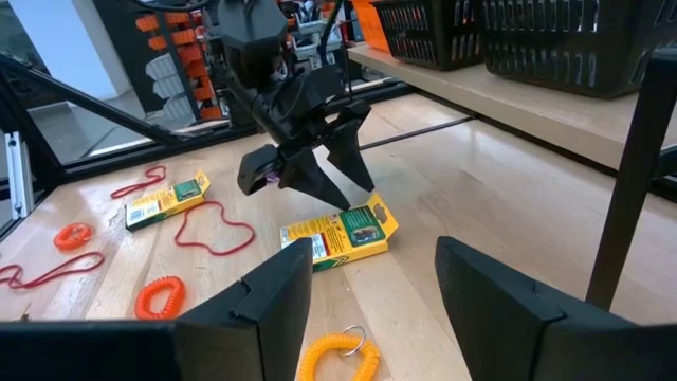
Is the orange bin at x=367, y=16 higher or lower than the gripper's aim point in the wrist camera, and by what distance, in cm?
10.7 centimeters up
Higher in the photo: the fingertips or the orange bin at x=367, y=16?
the orange bin at x=367, y=16
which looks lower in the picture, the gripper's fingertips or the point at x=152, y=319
the point at x=152, y=319
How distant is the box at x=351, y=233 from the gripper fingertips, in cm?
22.3 centimeters
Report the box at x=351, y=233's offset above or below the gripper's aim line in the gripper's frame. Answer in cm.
9.7 centimeters down
